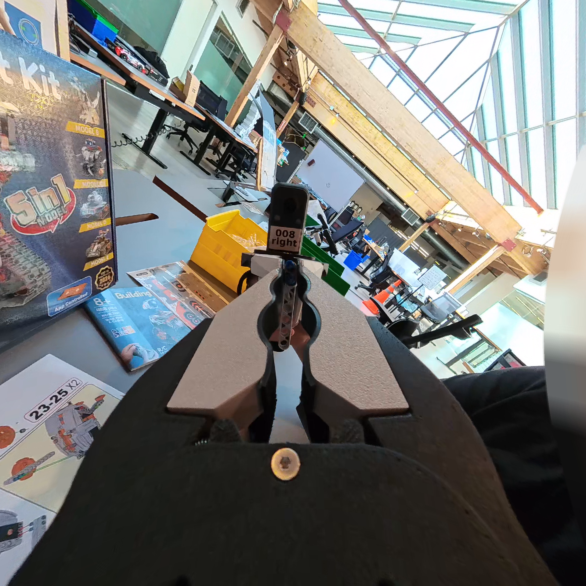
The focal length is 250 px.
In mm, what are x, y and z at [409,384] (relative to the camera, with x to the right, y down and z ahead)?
(33, 26, 70)

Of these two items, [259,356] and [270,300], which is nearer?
[259,356]

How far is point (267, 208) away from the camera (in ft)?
4.656

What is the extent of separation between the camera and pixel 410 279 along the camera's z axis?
433.9cm

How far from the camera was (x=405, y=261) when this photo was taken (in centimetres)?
448.1

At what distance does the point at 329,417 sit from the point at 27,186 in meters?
0.276

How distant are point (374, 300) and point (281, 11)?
6.681 meters

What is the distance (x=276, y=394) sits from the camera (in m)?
0.403

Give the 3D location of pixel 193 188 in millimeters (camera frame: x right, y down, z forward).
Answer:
(-369, -385, 908)

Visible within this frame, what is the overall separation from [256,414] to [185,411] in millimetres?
20

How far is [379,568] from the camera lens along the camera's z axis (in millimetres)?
38

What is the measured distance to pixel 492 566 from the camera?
0.038 metres

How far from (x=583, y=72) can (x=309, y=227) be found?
5.761 m

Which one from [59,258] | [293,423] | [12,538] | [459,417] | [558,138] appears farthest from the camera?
[558,138]

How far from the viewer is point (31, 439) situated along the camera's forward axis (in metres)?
0.194

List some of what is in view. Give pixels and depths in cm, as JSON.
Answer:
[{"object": "booklet", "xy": [136, 323], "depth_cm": 32.6}, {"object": "upright kit box", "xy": [54, 190], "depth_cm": 21.2}, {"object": "grey desk", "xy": [142, 196], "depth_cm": 60.4}, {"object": "blue pin", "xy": [289, 265], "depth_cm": 15.1}, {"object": "printed sheet", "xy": [47, 428], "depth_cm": 20.4}, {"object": "thin grey holed beam", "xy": [287, 312], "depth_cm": 15.8}]

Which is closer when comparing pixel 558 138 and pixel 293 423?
pixel 293 423

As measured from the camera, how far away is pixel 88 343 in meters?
0.273
